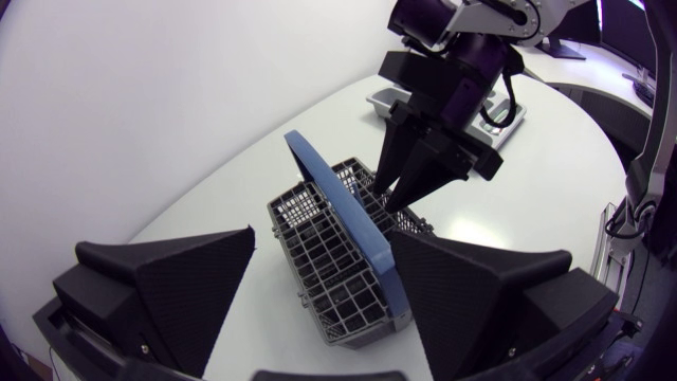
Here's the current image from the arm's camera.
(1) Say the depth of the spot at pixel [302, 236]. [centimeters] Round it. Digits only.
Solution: 28
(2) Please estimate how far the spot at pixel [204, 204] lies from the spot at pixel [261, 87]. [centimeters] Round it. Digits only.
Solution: 39
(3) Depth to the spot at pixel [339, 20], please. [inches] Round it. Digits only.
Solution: 29
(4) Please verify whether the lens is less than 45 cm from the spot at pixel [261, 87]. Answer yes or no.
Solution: no
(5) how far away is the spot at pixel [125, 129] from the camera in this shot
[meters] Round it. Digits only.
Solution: 0.48
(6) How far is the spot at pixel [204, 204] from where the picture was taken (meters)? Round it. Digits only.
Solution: 0.58
